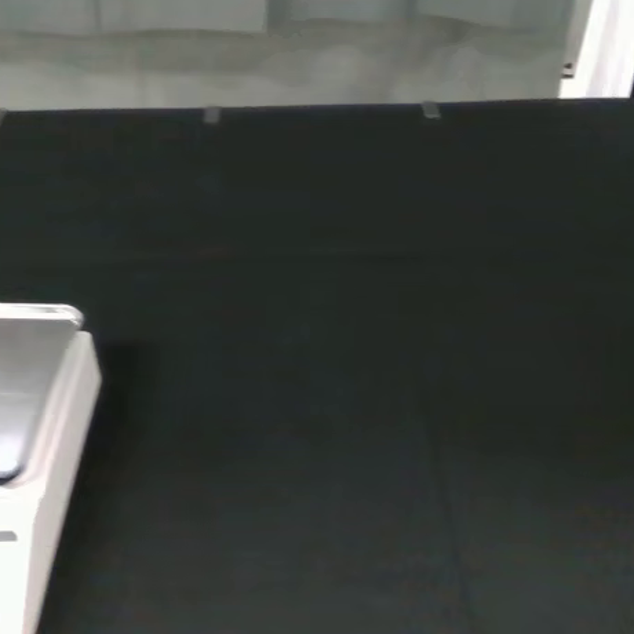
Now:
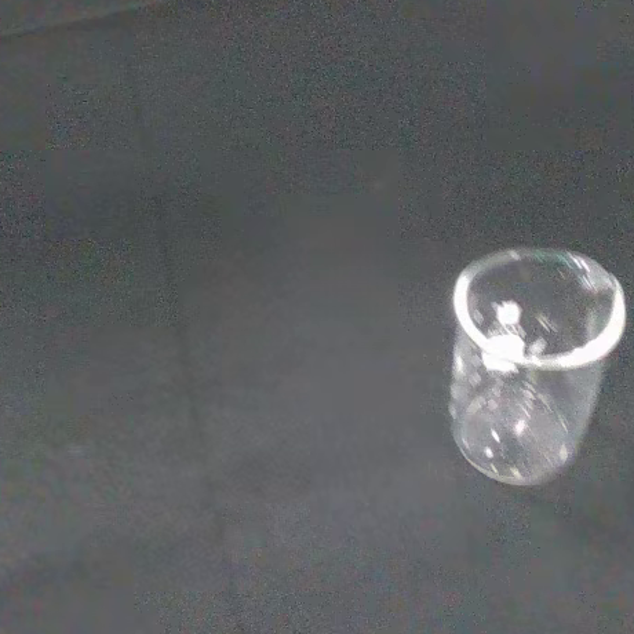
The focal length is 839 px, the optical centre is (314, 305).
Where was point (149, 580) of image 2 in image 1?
out of view
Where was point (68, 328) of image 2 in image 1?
[371, 502]
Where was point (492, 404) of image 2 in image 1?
out of view
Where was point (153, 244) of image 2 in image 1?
[429, 449]
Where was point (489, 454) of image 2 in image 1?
out of view
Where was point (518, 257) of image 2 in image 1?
out of view
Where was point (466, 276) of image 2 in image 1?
out of view
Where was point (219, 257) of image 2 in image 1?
[477, 470]
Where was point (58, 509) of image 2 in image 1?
out of view
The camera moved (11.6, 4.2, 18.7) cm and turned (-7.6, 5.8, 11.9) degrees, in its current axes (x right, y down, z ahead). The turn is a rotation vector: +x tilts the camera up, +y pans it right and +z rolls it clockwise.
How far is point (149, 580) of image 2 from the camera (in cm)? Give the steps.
Same point in image 1: out of view, so can't triangulate
Depth ≈ 30.9 cm
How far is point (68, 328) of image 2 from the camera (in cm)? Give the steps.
Same point in image 1: (371, 502)
Lens distortion: small
Corrected for the turn = (371, 502) rotated by (7.6, -5.8, -11.9) degrees = (313, 381)
Parallax in x = 313 − 68 = 245 px
Pixels from centre = 313 − 314 = -1 px
Depth = (focal length × move right − pixels from centre × move ahead) ÷ parallax = (839 × 11.6 − (-1) × 18.7) ÷ 245 = (9732.4 − (-18.7)) ÷ 245 = 9751.1 ÷ 245 = 39.8 cm
